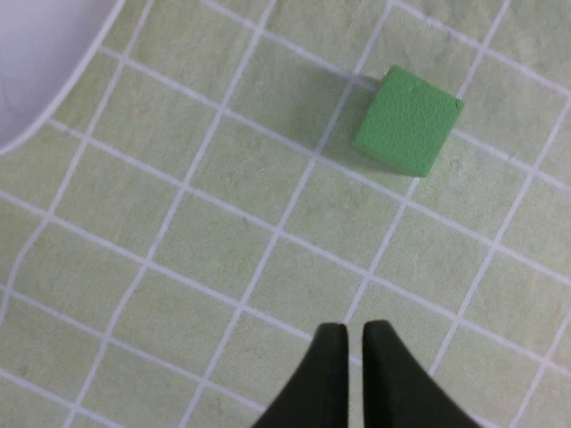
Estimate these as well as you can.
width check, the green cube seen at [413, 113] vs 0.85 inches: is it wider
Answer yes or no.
yes
